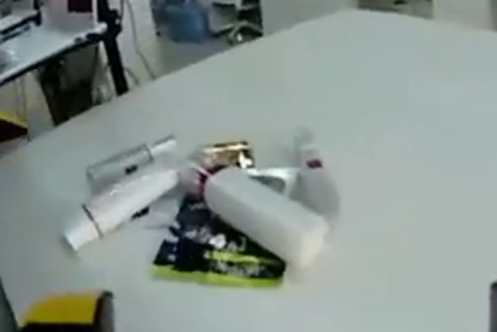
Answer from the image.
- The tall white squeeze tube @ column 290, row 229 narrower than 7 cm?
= Yes
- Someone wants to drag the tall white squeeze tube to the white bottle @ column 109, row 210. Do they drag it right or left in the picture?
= left
